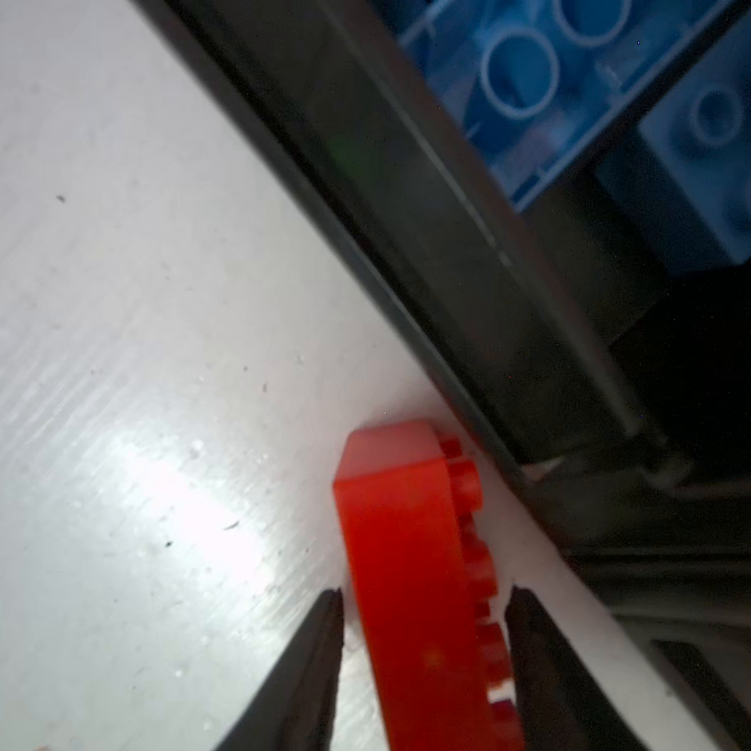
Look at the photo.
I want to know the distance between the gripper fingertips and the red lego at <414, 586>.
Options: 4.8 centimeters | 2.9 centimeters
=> 2.9 centimeters
